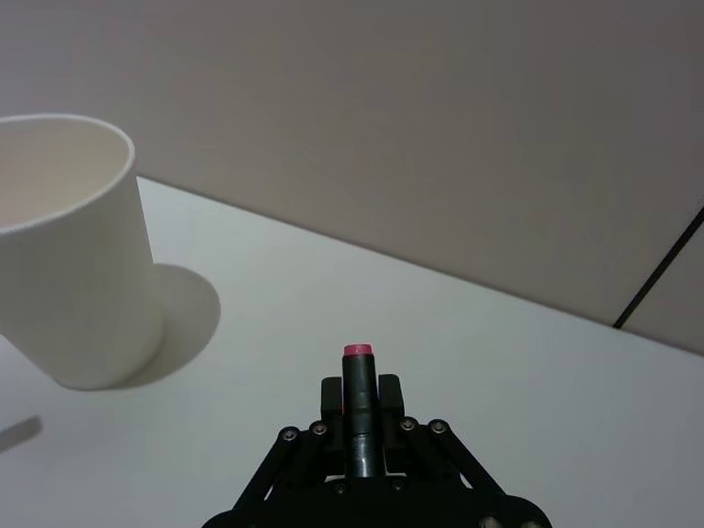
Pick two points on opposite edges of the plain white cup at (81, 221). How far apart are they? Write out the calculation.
Actual size ≈ 13.2 cm
Endpoints: (81, 117), (81, 388)
Apparent size = 388 − 117 = 271 px
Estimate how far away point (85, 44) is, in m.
0.30
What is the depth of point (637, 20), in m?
0.17
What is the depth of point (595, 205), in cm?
22.7
